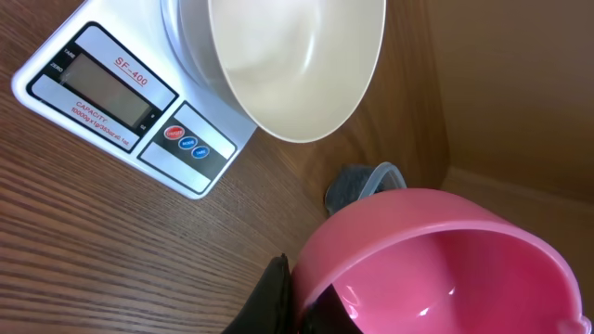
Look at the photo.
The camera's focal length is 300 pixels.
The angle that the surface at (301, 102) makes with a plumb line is 21 degrees.
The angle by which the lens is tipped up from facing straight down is 51 degrees.
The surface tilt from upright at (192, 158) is 83 degrees.
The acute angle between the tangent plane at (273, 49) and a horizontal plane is 7 degrees.
